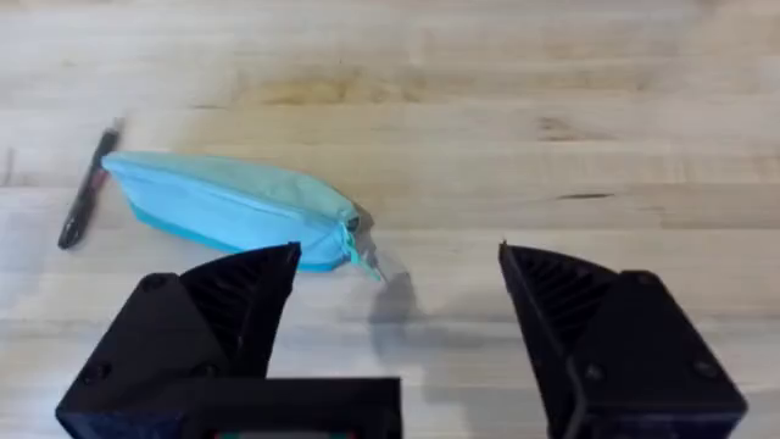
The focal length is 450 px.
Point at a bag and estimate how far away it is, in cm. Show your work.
Location: (233, 201)
Opposite edges: (106, 170), (352, 235)
Size in pixels = √((352 − 106)² + (235 − 170)²) = 254 px
Actual size ≈ 21.8 cm
Depth = focal length × actual size / size in pixels = 450 × 21.8 / 254 = 38.6 cm
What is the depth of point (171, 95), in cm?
49.0
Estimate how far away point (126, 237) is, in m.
0.455
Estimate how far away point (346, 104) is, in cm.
47.4
